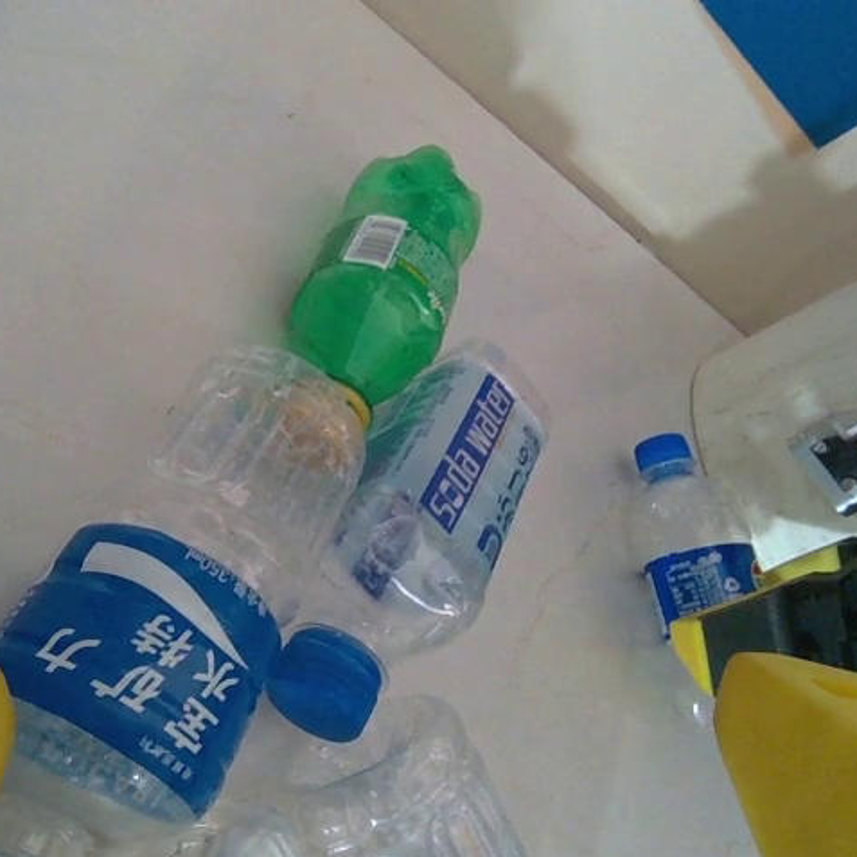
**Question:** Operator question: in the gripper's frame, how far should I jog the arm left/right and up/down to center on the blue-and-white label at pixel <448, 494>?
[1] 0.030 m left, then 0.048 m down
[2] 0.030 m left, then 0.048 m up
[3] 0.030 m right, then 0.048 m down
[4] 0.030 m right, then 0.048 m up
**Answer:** [3] 0.030 m right, then 0.048 m down

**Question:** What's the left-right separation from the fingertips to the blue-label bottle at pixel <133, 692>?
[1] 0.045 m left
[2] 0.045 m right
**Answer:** [1] 0.045 m left

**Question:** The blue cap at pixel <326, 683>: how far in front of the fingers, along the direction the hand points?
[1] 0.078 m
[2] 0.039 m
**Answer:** [1] 0.078 m

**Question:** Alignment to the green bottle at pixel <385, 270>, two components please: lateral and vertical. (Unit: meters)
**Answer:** 0.010 m right, then 0.013 m up

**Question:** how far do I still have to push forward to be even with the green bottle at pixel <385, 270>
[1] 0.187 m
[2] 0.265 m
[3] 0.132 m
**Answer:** [1] 0.187 m

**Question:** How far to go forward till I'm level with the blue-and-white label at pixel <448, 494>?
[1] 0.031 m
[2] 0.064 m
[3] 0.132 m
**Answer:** [3] 0.132 m

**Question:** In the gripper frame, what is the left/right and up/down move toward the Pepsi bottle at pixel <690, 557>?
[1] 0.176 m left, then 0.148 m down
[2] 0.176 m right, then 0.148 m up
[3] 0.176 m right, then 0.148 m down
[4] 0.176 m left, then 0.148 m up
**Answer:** [3] 0.176 m right, then 0.148 m down

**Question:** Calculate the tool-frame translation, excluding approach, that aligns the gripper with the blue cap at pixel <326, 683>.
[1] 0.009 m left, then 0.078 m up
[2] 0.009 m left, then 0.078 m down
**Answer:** [2] 0.009 m left, then 0.078 m down

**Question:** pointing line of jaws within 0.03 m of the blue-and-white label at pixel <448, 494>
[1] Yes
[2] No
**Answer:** [2] No

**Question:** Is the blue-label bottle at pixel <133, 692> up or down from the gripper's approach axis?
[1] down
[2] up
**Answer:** [1] down

